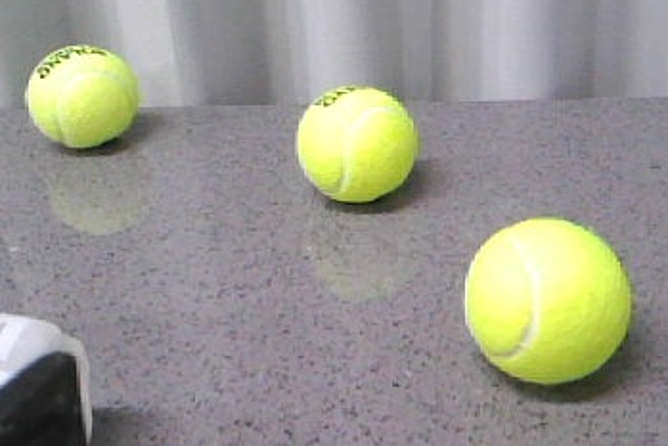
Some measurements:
Suppose the yellow ball @ 548,291 gets carried past the tennis ball @ 356,138 to its far side. Would it go right or left across the image? left
With x increasing toward the image's left edge, which of the tennis ball @ 356,138 or the yellow ball @ 548,291 has the smaller x? the yellow ball
